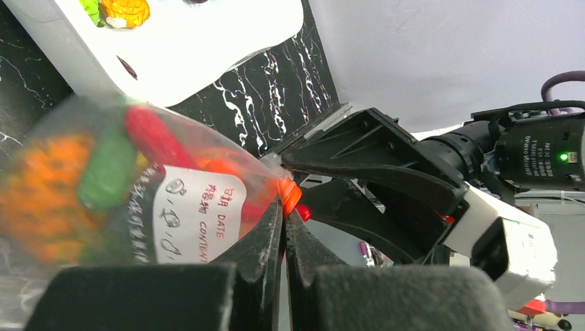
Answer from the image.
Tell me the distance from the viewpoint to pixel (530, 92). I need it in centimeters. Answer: 62.1 cm
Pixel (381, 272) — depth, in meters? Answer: 0.034 m
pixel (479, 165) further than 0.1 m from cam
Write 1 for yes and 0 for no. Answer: 1
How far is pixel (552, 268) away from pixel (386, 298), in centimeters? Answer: 20.4 cm
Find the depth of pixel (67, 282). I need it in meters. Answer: 0.034 m
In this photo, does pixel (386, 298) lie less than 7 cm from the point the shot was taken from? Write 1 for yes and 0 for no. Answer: 1
